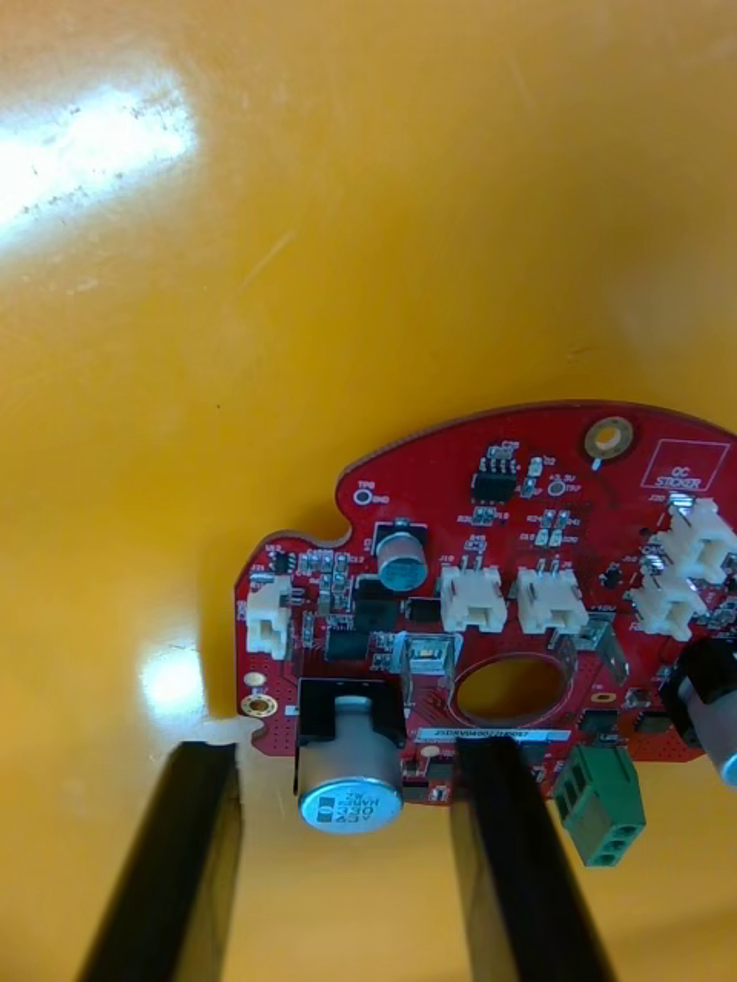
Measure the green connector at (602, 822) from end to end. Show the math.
Real size ≈ 2.1 cm
Edges: (587, 747), (611, 866)
Size in pixels = √((611 - 587)² + (866 - 747)²) = 121 px
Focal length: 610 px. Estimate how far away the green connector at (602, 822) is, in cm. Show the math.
Depth = focal length · real size / size in pixels = 610 · 2.1 / 121 = 10.6 cm
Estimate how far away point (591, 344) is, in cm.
8.5
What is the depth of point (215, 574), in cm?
9.8
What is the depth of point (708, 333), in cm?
8.6
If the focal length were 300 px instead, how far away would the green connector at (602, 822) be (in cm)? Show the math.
Depth = focal length · real size / size in pixels = 300 · 2.1 / 121 = 5.2 cm
